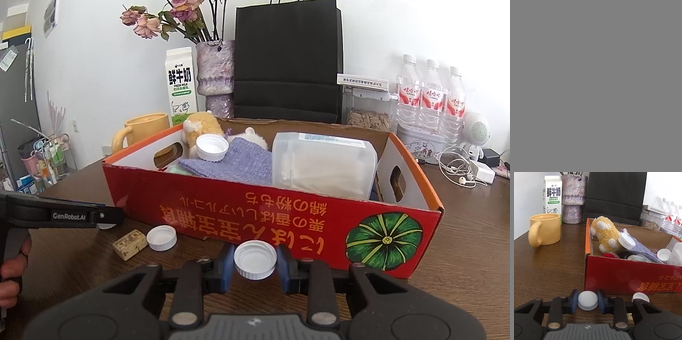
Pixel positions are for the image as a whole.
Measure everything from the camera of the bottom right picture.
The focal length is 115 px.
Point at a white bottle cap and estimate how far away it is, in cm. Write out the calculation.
Pixel: (588, 300)
Edge pixels: (587, 290), (587, 310)
Span in pixels = 310 − 290 = 20 px
Real span ≈ 2.4 cm
Distance = focal length × real span ÷ span in pixels = 115 × 2.4 ÷ 20 = 13.8 cm
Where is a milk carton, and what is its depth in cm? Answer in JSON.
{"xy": [552, 196], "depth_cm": 40.3}
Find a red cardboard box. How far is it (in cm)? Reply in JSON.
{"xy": [642, 279], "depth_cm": 16.1}
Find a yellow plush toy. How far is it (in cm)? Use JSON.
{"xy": [606, 234], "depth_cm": 25.8}
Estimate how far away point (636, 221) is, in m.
0.47
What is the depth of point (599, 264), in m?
0.14
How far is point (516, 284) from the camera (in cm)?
17.9
